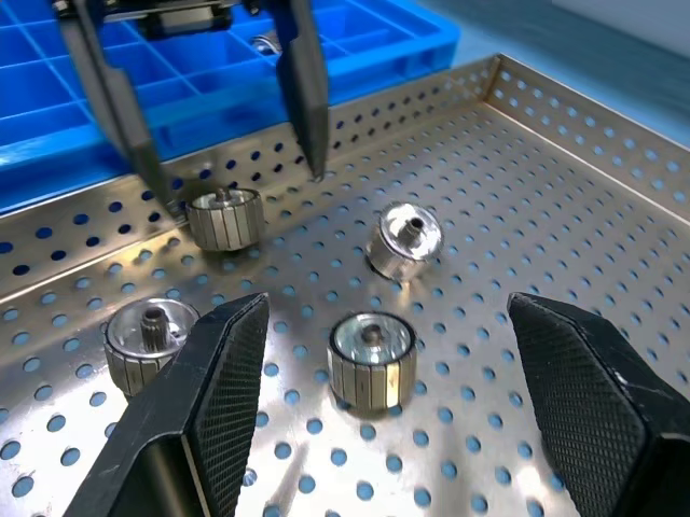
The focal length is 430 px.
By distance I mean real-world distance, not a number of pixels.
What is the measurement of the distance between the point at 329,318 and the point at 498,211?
13.3 cm

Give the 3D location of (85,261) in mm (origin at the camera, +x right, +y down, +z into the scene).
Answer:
(-124, -2, 201)

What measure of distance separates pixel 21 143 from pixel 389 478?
0.197m

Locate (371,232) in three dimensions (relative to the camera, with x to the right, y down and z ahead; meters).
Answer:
(0.017, -0.018, 0.236)

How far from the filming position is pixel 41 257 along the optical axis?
7.31 inches

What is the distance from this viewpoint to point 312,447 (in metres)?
0.160

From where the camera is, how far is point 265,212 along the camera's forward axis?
235 mm

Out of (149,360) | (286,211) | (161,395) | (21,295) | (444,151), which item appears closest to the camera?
(161,395)

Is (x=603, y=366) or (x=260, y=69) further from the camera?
(x=260, y=69)

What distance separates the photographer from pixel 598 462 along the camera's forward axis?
2.62 inches

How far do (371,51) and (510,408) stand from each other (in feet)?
0.717

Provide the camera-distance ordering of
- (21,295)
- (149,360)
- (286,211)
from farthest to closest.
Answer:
(286,211), (21,295), (149,360)

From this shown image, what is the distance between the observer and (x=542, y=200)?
0.886 ft

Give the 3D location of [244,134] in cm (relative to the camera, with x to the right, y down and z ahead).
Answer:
(-5.1, -6.8, 21.8)

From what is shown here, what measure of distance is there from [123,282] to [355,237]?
0.118 meters

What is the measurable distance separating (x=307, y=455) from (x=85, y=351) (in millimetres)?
102

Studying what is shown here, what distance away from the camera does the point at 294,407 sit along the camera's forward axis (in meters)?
0.169

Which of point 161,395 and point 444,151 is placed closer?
point 161,395

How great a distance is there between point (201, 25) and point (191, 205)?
0.253 ft

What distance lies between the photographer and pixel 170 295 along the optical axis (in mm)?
197

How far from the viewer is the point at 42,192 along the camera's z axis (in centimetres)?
17.3

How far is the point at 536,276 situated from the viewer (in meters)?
0.228
